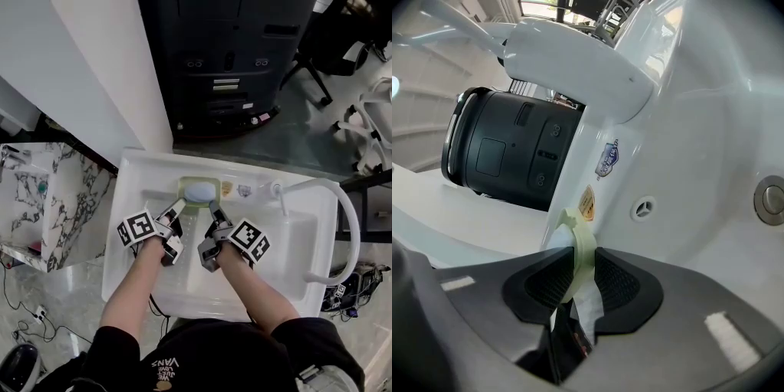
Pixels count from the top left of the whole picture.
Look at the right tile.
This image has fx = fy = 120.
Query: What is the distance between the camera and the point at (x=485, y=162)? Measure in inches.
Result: Approximately 15.3 inches.
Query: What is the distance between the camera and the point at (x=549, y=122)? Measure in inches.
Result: Approximately 17.1 inches.
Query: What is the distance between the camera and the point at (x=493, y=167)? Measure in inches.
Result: Approximately 16.0 inches.
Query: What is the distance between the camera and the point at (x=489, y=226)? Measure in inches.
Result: Approximately 11.5 inches.
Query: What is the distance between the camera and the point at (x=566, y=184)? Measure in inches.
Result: Approximately 6.5 inches.
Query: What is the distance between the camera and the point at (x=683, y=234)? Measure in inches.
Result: Approximately 4.4 inches.
